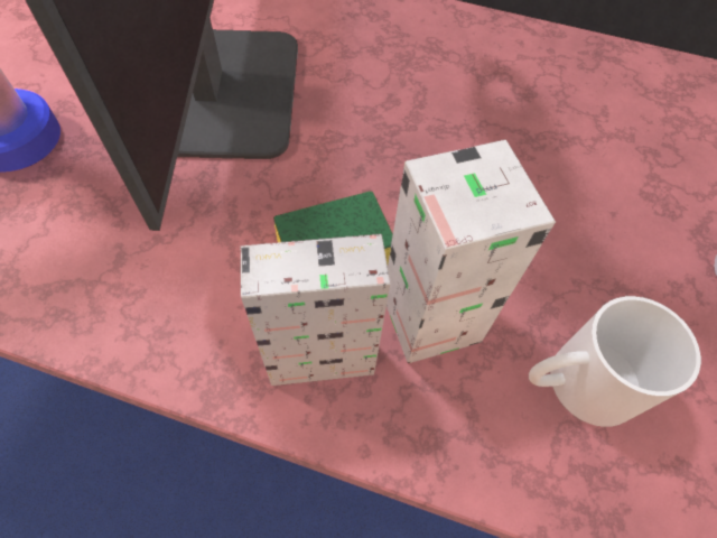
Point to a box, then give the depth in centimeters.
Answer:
(316, 306), 33.6 centimeters

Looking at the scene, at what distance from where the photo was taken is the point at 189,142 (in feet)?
1.926

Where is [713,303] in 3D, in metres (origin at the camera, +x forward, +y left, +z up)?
(0.517, -0.352, -0.034)

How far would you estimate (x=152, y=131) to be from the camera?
393mm

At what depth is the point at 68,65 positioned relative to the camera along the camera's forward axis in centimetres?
28.0

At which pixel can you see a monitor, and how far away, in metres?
(154, 83), 0.394 metres

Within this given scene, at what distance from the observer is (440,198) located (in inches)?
12.82

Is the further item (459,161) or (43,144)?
(43,144)

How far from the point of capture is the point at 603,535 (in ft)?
1.339

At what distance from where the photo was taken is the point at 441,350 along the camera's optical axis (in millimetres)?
470

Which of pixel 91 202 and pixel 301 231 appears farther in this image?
pixel 91 202

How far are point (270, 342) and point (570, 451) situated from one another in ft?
0.887

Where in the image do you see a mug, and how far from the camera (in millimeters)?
(632, 352), 467 millimeters

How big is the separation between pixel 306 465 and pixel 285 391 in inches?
2.55

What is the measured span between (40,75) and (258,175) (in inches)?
12.69

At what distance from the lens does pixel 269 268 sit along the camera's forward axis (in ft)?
1.062

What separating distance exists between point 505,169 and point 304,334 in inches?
7.00

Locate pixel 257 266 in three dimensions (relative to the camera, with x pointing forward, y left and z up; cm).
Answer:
(32.4, 6.3, 0.2)

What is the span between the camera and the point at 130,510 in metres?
1.223

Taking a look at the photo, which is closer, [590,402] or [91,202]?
[590,402]
